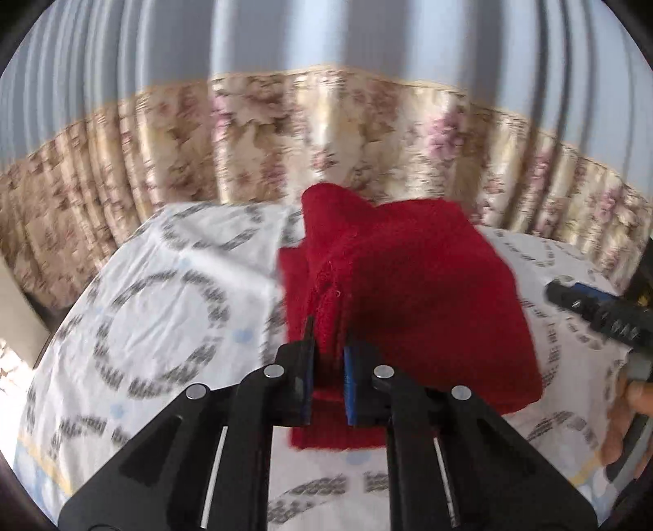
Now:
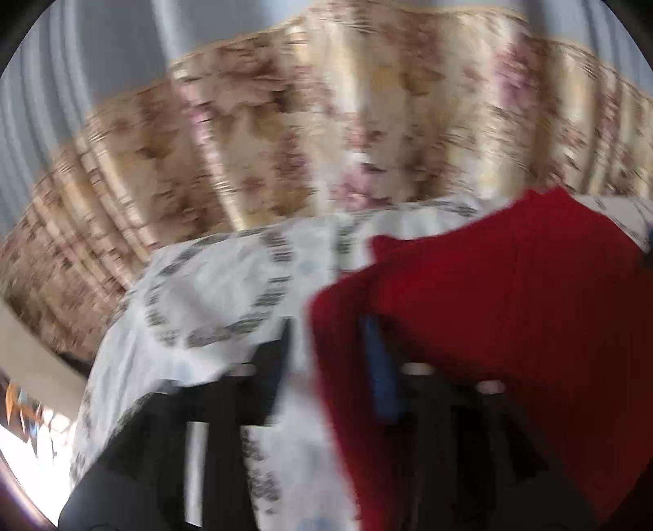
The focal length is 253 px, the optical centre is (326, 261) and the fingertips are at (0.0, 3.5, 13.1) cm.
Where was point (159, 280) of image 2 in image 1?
[172, 219]
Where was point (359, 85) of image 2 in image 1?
[329, 129]
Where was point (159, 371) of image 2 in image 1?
[167, 262]
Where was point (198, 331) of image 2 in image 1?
[200, 243]
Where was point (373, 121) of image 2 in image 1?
[332, 154]
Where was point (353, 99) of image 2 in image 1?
[323, 137]
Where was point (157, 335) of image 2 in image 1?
[169, 244]
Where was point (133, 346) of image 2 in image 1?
[148, 251]
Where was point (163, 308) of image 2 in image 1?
[176, 231]
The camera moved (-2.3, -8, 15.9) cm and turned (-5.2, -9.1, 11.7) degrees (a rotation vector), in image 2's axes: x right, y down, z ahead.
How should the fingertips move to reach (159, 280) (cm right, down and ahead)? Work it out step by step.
In image 1: (172, 219)
Lens distortion: too large to triangulate
Depth ≈ 24.1 cm
Right of the camera ≈ -19.1 cm
Down from the camera ≈ 2.2 cm
From the fingertips = (right, down, depth) - fingertips = (-19.1, 2.2, 24.1) - (0.0, 3.5, 13.1) = (-19.1, -1.3, 11.0) cm
If I closed now, would that point be between the fingertips? no
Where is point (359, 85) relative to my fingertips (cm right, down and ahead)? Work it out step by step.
In image 1: (329, 129)
Lens distortion: too large to triangulate
Depth ≈ 24.0 cm
Right of the camera ≈ 3.8 cm
Down from the camera ≈ -20.5 cm
From the fingertips = (right, down, depth) - fingertips = (3.8, -20.5, 24.0) - (0.0, 3.5, 13.1) = (3.8, -24.0, 10.9) cm
If I closed now, would that point be between the fingertips? no
